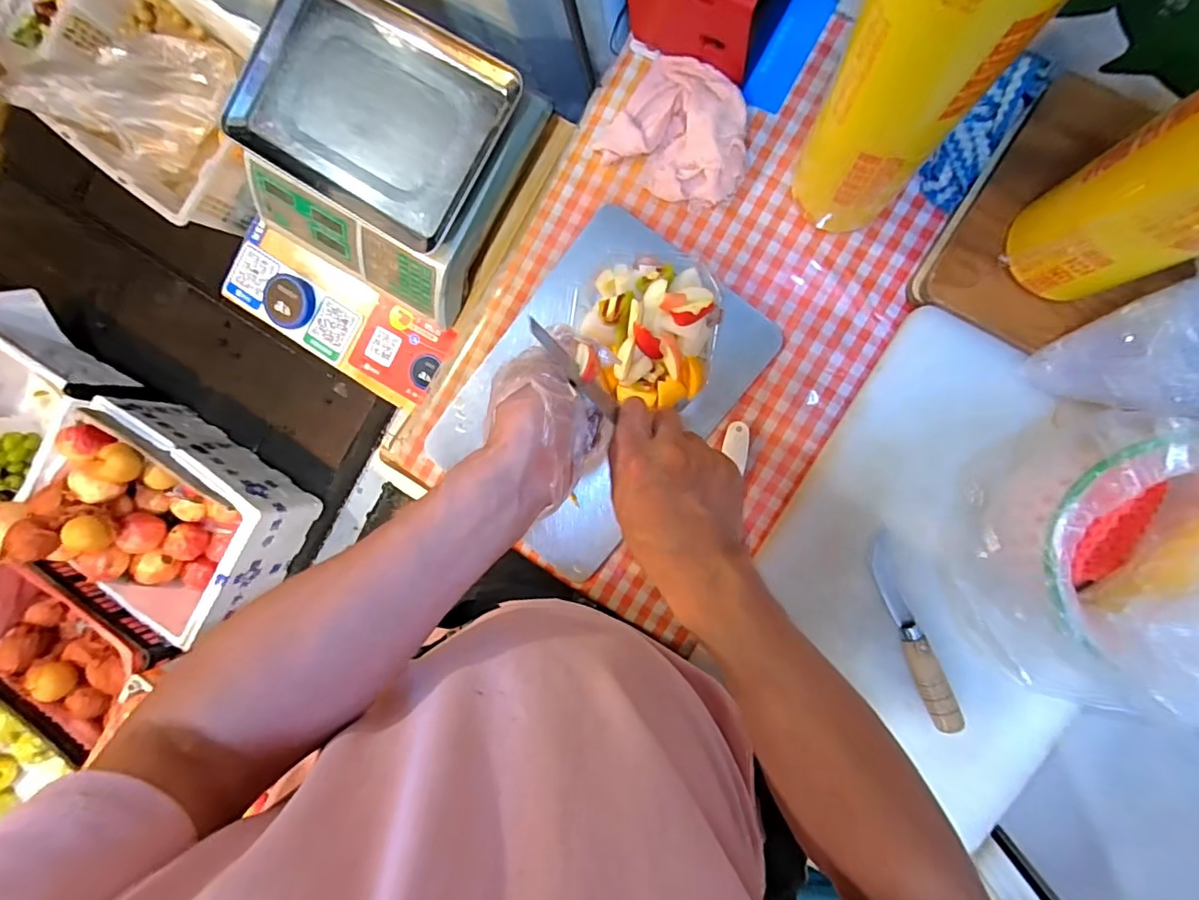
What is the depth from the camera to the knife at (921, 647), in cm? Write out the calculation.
Opposite edges: (873, 541), (953, 734)
Actual size across the view ≈ 19.2 cm
Size in pixels = √((953 − 873)² + (734 − 541)²) = 209 px
Focal length ≈ 540 px
Distance from the camera = focal length × actual size ÷ size in pixels = 540 × 19.2 ÷ 209 = 49.6 cm
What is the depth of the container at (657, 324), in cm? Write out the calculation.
Opposite edges: (649, 258), (649, 406)
Actual size across the view ≈ 14.7 cm
Size in pixels = 406 − 258 = 148 px
Distance from the camera = focal length × actual size ÷ size in pixels = 540 × 14.7 ÷ 148 = 53.6 cm
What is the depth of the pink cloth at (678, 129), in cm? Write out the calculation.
Opposite edges: (626, 100), (742, 180)
Actual size across the view ≈ 14.1 cm
Size in pixels = √((742 − 626)² + (180 − 100)²) = 141 px
Distance from the camera = focal length × actual size ÷ size in pixels = 540 × 14.1 ÷ 141 = 54.0 cm
